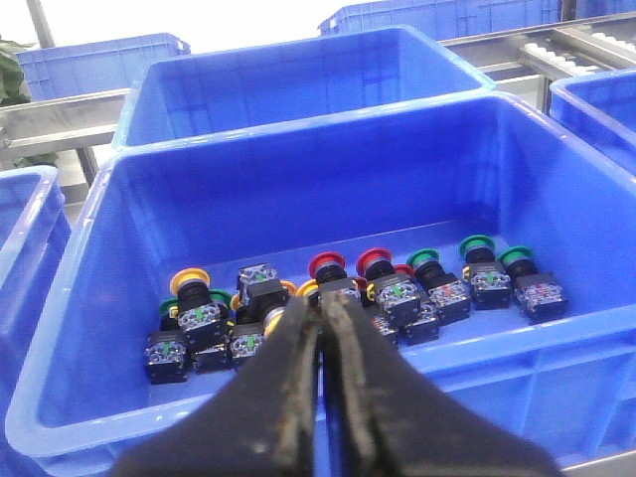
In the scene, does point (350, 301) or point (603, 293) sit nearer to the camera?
point (350, 301)

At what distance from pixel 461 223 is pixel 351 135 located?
0.190 m

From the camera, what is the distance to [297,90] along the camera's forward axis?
0.811 metres

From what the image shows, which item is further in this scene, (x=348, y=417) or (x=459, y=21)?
(x=459, y=21)

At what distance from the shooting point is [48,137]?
1.102 metres

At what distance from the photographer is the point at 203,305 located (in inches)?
17.53

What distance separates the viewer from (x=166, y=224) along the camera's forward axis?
0.535m

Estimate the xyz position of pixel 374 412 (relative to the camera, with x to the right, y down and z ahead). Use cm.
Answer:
(0.7, 2.6, 6.6)

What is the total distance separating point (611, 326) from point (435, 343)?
0.696ft

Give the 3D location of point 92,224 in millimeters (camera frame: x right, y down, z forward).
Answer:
(-180, 6, 392)

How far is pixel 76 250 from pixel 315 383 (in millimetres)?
316

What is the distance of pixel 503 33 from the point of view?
3.985 ft

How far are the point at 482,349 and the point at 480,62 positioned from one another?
3.625 feet

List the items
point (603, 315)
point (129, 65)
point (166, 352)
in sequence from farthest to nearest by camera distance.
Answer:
point (129, 65)
point (166, 352)
point (603, 315)

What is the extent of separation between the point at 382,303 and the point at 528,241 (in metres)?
0.186

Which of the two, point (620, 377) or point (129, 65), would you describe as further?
point (129, 65)

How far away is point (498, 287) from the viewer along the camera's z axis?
1.547ft

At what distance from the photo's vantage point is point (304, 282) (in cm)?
54.2

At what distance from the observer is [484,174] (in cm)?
56.8

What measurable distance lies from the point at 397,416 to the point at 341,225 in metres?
0.516

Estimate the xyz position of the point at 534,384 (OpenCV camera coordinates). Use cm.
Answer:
(12.3, 9.6, 28.1)

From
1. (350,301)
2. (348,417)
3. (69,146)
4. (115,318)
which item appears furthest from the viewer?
(69,146)

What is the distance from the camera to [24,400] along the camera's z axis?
25.7 centimetres
